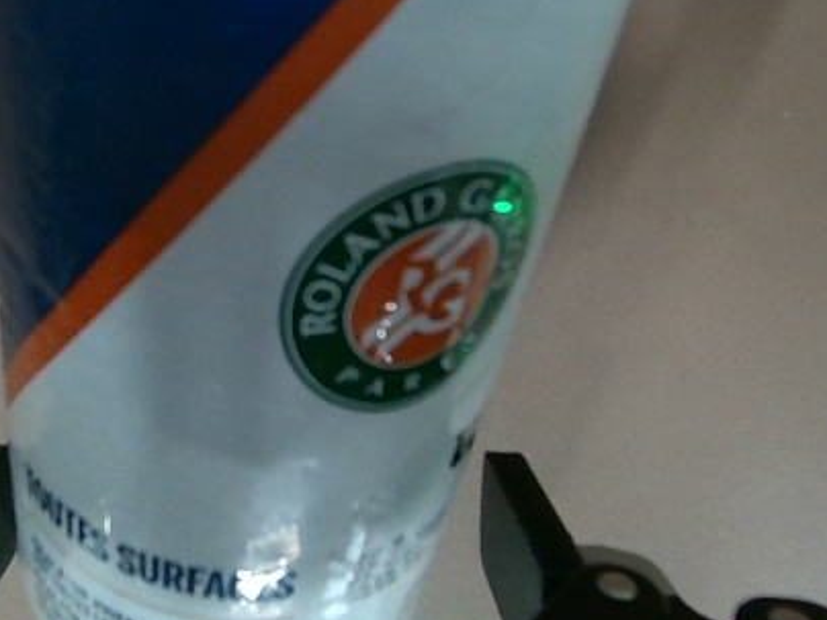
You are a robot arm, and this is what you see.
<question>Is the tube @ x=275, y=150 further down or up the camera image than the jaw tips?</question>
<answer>Up.</answer>
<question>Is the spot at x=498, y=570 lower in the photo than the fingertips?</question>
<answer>Yes.</answer>
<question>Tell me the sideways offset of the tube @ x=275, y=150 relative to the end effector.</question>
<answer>Right: 9 millimeters.</answer>
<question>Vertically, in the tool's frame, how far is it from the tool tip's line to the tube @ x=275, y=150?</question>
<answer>Up: 75 millimeters.</answer>
